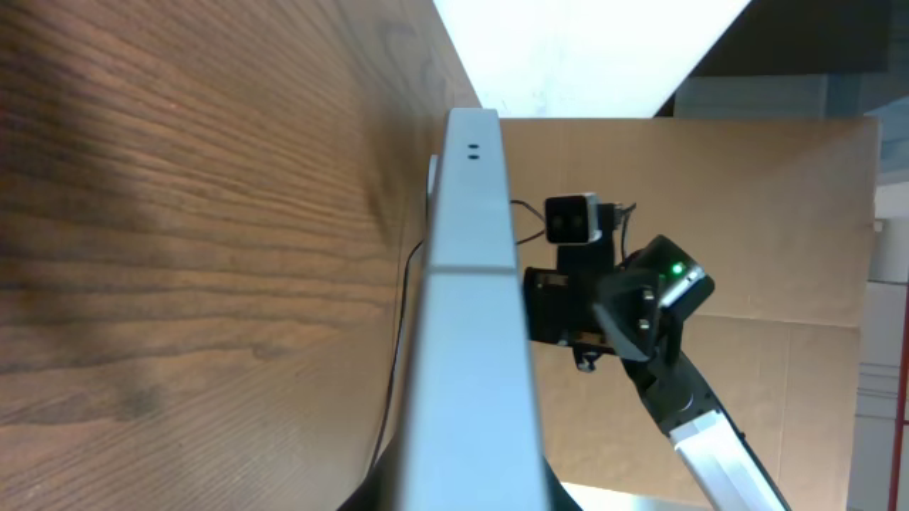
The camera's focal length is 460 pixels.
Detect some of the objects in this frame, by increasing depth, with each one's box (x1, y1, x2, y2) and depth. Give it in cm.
1. white panel: [436, 0, 749, 118], 67.2 cm
2. brown cardboard box: [503, 119, 879, 510], 92.7 cm
3. white panel: [848, 417, 893, 511], 271.0 cm

